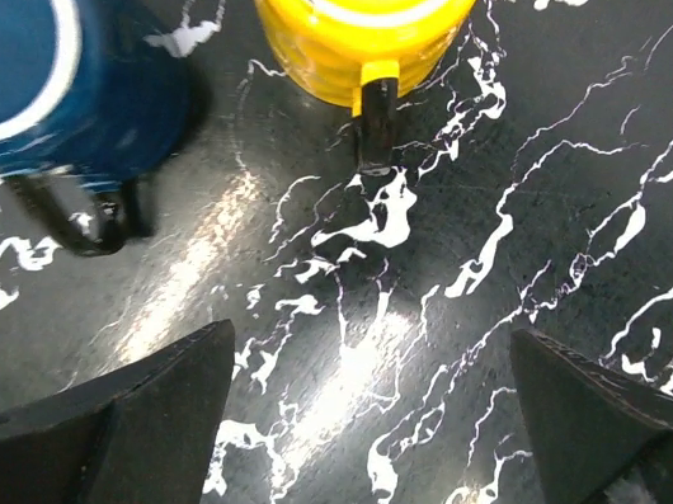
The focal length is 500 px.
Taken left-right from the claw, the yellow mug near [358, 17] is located 0.5 cm to the left.
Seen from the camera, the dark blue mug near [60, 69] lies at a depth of 14.8 cm.
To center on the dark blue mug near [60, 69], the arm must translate left.
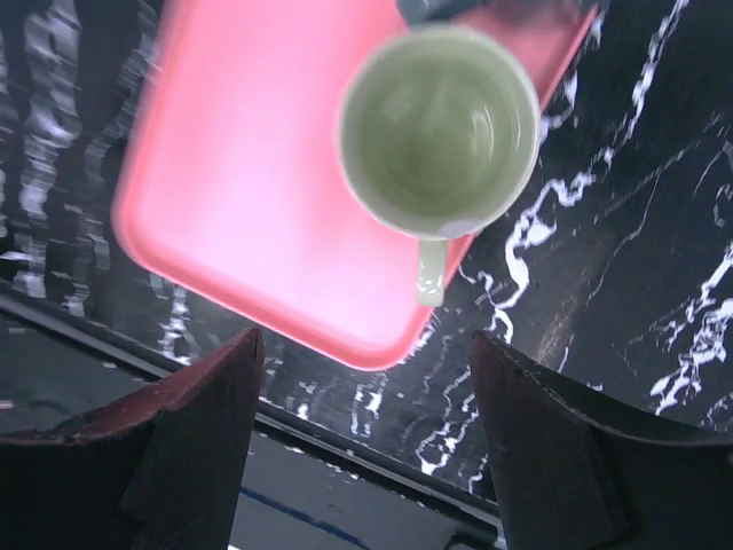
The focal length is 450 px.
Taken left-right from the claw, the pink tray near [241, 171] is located 8.3 cm to the left.
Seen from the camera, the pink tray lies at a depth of 29.4 cm.
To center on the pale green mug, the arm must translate right.
